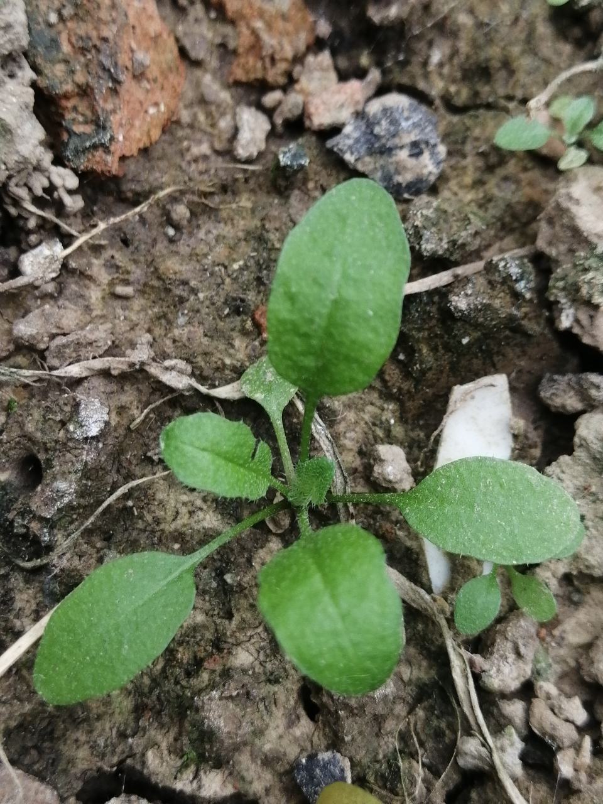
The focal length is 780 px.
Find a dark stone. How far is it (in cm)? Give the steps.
Pixel: (393, 145)
Endpoints: (350, 121), (441, 171)
Apparent size = √((441 - 350)² + (171 - 121)²) = 104 px
True size ≈ 1.1 cm
Distance from the camera = focal length · true size / apparent size = 780 · 1.1 / 104 = 8.3 cm
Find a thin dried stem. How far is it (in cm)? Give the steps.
Pixel: (461, 271)
Endpoints: (404, 290), (534, 247)
Apparent size = √((534 - 404)² + (290 - 247)²) = 137 px
True size ≈ 1.4 cm
Distance from the camera = focal length · true size / apparent size = 780 · 1.4 / 137 = 8.0 cm
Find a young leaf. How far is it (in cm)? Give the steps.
Pixel: (338, 291)
Endpoints: (313, 397), (366, 178)
Apparent size = √((366 - 313)² + (397 - 178)²) = 225 px
True size ≈ 1.8 cm
Distance from the camera = focal length · true size / apparent size = 780 · 1.8 / 225 = 6.2 cm
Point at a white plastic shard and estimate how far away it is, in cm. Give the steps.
Pixel: (471, 440)
Endpoints: (433, 589), (490, 375)
Apparent size = √((490 - 433)² + (589 - 375)²) = 221 px
True size ≈ 2.2 cm
Distance from the camera = focal length · true size / apparent size = 780 · 2.2 / 221 = 7.8 cm
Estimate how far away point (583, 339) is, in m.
0.077
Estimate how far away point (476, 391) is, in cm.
8.0
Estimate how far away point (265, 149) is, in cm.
8.4
